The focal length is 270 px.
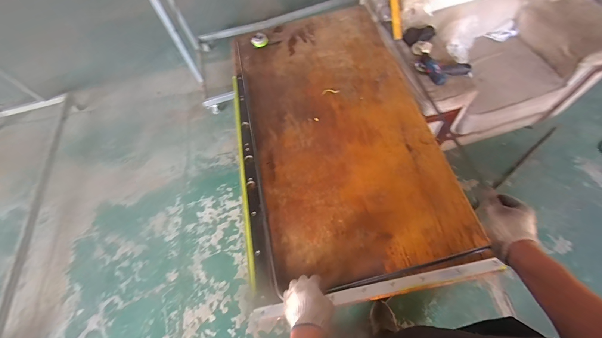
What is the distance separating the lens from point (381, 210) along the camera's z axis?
76.2 cm

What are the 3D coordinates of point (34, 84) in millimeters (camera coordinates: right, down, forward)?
(-2046, -648, 2041)

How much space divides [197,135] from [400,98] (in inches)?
58.49

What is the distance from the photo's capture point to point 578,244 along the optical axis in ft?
4.406

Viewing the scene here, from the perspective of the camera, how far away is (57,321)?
4.846 ft

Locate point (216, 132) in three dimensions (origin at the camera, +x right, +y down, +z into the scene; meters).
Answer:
(-0.636, -0.273, 1.987)

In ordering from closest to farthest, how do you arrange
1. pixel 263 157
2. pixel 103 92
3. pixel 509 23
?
1. pixel 263 157
2. pixel 509 23
3. pixel 103 92

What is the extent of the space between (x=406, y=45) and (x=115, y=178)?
1.995m

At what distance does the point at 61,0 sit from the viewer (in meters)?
1.796

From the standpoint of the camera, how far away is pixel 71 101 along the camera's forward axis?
2115mm

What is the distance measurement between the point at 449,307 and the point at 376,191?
0.910m

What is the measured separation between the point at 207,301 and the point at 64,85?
209.9 centimetres

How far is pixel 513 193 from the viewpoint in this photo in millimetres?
1498

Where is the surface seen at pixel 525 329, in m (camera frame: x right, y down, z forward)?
(0.368, 0.263, 0.435)

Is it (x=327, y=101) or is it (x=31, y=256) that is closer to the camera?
(x=327, y=101)

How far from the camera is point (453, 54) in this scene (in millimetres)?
1319

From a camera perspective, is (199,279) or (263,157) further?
(199,279)

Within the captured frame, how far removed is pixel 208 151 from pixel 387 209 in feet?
4.841

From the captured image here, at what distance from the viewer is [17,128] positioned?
74.36 inches

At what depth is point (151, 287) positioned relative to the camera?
1480mm

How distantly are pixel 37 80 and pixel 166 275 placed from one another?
6.110 ft

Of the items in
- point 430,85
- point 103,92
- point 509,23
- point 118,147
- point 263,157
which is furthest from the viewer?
point 103,92

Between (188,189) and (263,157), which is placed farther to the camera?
(188,189)
